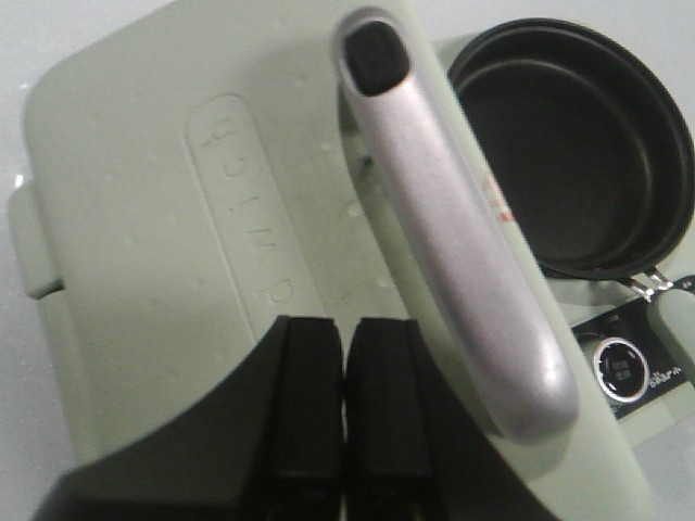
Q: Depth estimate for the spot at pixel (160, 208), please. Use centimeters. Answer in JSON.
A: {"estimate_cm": 17.4}
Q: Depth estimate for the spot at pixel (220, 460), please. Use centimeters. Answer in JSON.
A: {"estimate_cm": 6.6}
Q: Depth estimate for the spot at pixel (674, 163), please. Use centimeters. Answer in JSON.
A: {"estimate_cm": 33.6}
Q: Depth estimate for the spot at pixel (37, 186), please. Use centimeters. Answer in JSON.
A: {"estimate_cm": 18.7}
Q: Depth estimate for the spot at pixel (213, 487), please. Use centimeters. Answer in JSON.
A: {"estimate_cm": 6.1}
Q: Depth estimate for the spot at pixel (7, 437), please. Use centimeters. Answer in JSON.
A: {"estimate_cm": 26.8}
